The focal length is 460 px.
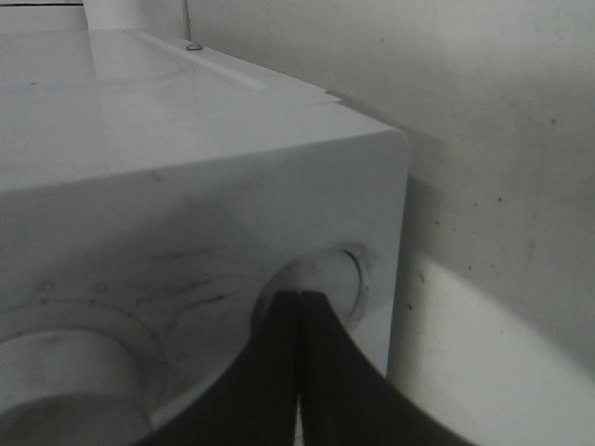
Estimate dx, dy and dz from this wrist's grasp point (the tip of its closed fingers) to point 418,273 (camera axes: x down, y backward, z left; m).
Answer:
(-0.008, -0.034, -0.040)

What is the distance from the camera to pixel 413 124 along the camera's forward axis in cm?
14.3

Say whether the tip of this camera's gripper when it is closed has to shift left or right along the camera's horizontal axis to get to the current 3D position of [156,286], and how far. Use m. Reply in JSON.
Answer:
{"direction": "left", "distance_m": 0.030}

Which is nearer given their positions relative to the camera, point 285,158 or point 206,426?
point 206,426

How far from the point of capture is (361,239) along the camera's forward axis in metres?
0.12

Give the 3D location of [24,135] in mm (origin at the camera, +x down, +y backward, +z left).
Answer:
(-15, -103, 60)

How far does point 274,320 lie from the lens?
0.10 metres

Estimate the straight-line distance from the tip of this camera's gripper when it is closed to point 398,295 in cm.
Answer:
5.9

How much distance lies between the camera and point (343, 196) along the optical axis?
115mm

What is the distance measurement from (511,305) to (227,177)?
0.08 metres

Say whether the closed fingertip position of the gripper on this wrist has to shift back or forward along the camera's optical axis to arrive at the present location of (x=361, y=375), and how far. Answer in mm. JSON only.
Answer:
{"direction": "back", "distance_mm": 42}

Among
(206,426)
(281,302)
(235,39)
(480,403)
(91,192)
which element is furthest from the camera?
(235,39)

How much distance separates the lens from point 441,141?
134mm

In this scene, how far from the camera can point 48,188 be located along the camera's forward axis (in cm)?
8.2

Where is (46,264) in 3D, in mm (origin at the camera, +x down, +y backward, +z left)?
(11, -86, 46)

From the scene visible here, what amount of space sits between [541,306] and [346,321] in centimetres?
5.0

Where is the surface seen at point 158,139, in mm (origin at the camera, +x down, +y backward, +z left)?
(-14, -103, 31)

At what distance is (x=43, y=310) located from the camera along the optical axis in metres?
0.09

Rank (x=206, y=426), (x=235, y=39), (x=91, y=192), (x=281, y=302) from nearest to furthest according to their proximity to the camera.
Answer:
(x=206, y=426), (x=91, y=192), (x=281, y=302), (x=235, y=39)

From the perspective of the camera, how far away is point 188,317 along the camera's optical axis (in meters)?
0.10

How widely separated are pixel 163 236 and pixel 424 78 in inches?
3.45

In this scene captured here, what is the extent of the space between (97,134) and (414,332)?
0.392 feet

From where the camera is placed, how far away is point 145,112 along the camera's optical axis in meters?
0.12

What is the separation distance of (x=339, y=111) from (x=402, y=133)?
0.02 metres

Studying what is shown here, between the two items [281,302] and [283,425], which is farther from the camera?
[281,302]

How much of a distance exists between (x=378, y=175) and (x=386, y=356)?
62mm

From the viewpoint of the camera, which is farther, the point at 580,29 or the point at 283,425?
the point at 580,29
